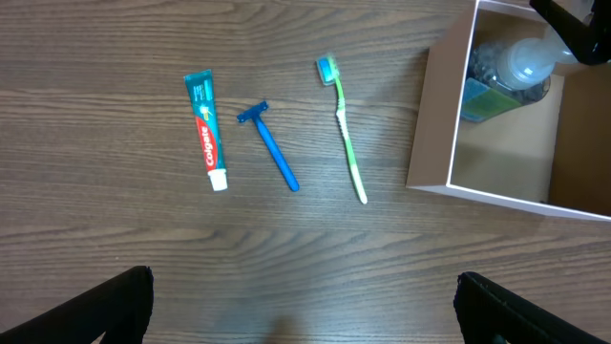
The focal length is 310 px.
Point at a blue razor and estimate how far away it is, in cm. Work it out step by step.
Position in the image: (272, 148)
Edge pixels: (250, 108), (291, 190)
Size in the image = sqrt((291 - 250)^2 + (190 - 108)^2) = 92 px
Real size ≈ 10.9 cm
Depth = focal length * real size / size in the image = 310 * 10.9 / 92 = 36.7 cm
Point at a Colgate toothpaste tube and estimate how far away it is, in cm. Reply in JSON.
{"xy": [205, 129], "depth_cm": 36.0}
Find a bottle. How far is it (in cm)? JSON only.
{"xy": [506, 67], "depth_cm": 26.2}
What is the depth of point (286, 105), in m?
0.384
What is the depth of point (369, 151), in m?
0.385
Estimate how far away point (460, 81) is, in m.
0.288
